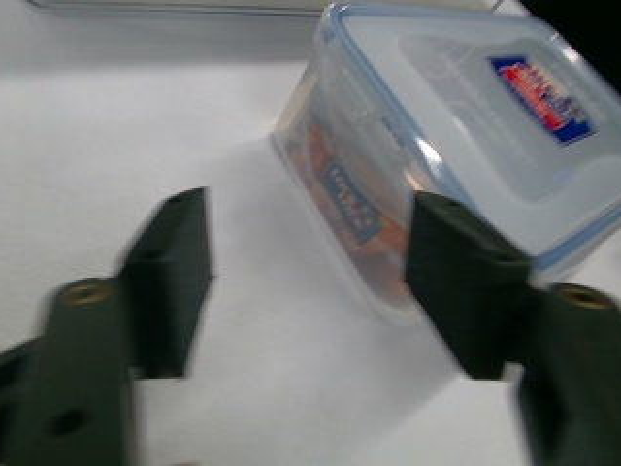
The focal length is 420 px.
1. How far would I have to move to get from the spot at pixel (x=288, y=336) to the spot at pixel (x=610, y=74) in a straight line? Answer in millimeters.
569 millimeters
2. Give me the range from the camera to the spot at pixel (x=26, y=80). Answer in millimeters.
160 millimeters
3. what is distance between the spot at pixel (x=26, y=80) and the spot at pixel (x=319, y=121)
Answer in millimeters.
119 millimeters
